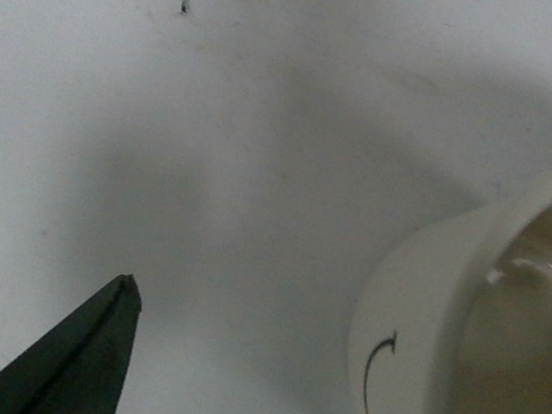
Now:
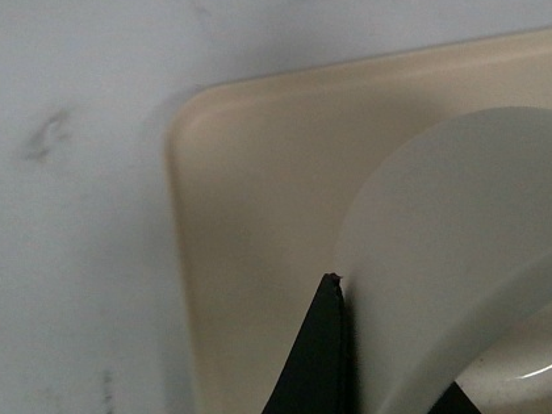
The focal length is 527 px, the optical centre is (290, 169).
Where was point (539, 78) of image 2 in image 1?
out of view
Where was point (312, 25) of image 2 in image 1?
out of view
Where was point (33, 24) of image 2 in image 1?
out of view
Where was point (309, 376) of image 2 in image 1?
on the gripper
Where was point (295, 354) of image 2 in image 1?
on the gripper
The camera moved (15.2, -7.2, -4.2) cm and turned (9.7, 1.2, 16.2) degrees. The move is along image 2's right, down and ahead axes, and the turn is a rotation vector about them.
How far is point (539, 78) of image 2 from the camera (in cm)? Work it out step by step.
In image 1: out of view, so can't triangulate
Depth by eye: about 28.2 cm
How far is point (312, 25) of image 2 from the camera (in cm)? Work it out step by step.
In image 1: out of view, so can't triangulate
Depth by eye: about 29.5 cm
